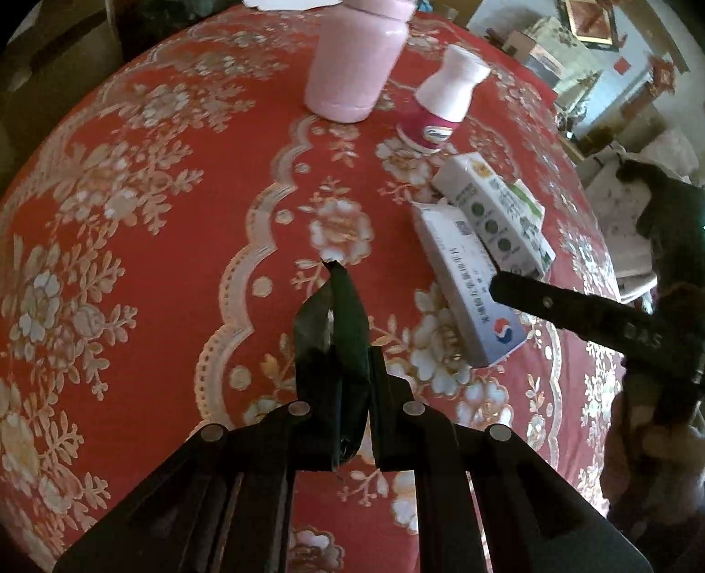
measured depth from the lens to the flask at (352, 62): 16.6 cm
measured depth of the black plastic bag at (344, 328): 9.7 cm
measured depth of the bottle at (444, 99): 18.8 cm
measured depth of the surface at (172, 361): 11.9 cm
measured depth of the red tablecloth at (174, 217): 14.7 cm
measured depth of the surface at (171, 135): 16.8 cm
